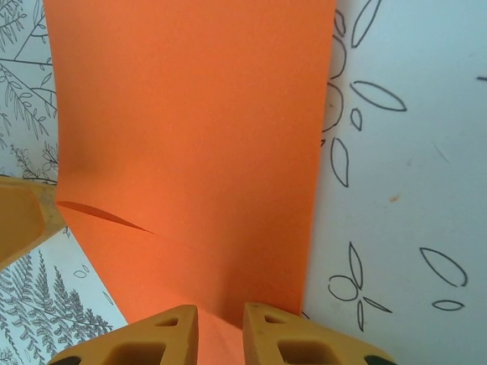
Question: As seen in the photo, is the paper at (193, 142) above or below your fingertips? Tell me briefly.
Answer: In the photo, the paper at (193, 142) is above the fingertips.

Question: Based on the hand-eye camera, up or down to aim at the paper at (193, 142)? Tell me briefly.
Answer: Up, as the camera sees it.

